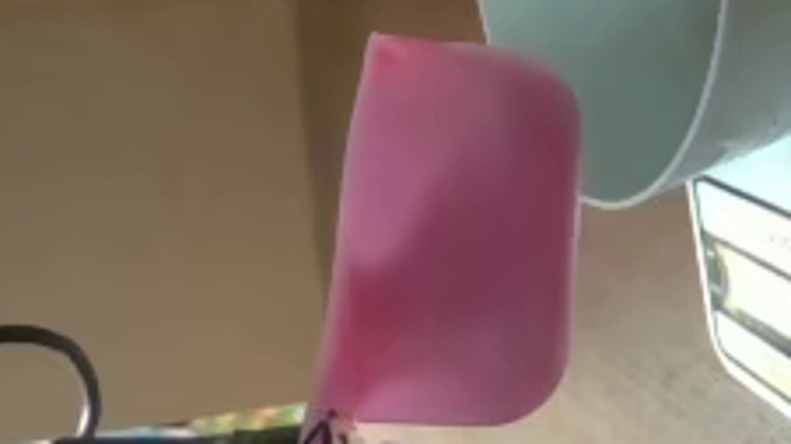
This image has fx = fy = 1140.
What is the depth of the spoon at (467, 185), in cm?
11.7
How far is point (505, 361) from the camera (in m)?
0.108
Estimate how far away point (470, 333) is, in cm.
10.8
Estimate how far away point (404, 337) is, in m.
0.108
